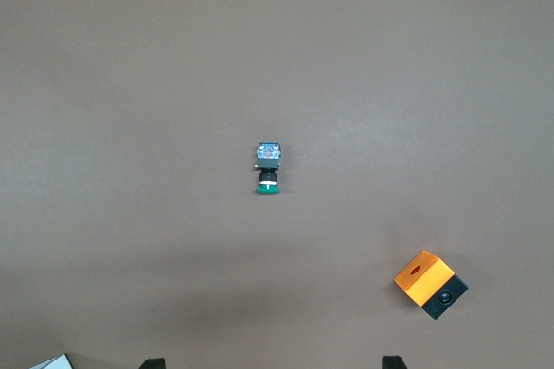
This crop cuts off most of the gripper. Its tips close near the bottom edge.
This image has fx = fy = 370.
Input: Could you estimate how far the green-capped button seen at (268, 172) is from the fingertips of the gripper?
Output: 43.9 centimeters.
Input: How far sideways must you move the gripper to be aligned with the orange block seen at (429, 283)?
Output: Right: 20.6 centimeters.
Input: What advance is still needed to bring the fingertips level with the orange block seen at (429, 283)?
Output: 36.7 centimeters.
